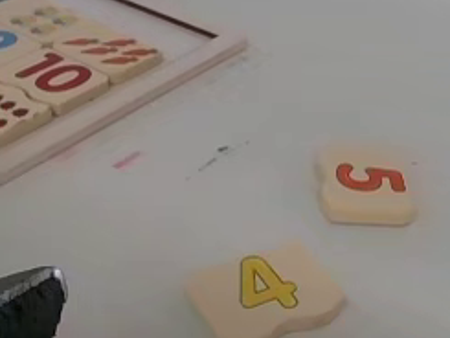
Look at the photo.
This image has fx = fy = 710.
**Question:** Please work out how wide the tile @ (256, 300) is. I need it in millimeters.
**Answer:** 36 mm

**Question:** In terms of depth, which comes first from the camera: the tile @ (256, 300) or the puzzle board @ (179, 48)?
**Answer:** the tile

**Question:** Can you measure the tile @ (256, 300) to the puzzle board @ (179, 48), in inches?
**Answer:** 5.5 in

